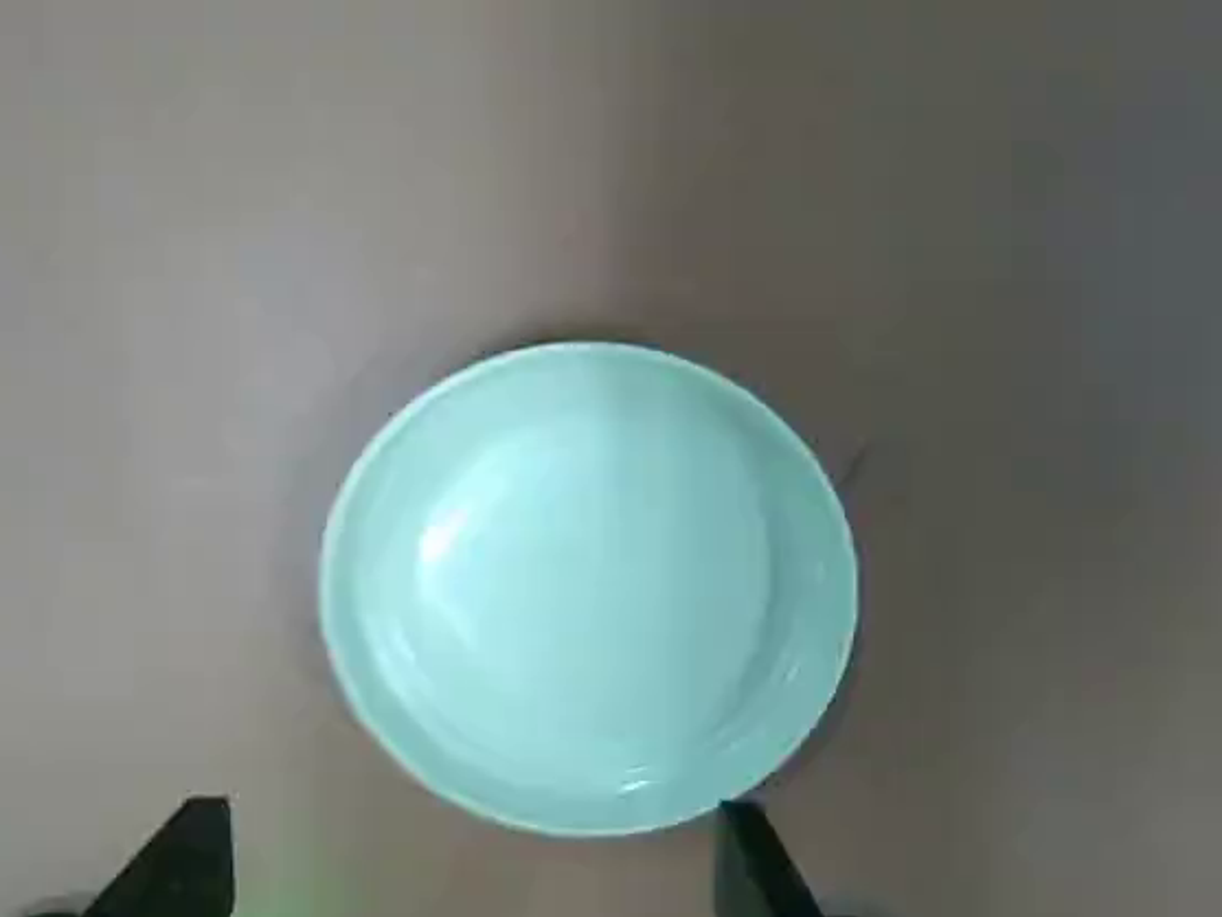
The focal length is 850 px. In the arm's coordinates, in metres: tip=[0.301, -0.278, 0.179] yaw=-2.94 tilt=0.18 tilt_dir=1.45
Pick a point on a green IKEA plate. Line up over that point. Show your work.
Green IKEA plate: pixel (591, 558)
Going straight down, the gripper lands at: (536, 533)
Offset right in the picture ≈ 0.020 m
Offset up in the picture ≈ -0.010 m
Picture right, in the arm's axes = (cos(yaw), sin(yaw)) = (cos(-2.94), sin(-2.94)) = (-0.980, -0.200)
Picture up, in the arm's axes = (-sin(yaw), cos(yaw)) = (0.200, -0.980)
Move = offset right × picture right + offset up × picture up = 0.020 × (-0.980, -0.200) + (-0.010) × (0.200, -0.980) = (-0.022, 0.006) m
Target = tip + move = (0.301, -0.278) + (-0.022, 0.006) = (0.279, -0.272) m
Length of the move = √((-0.022)² + 0.006²) = 0.023 m
Lined up before the move (within 0.02 m)? 0.023 ≥ 0.02, so no
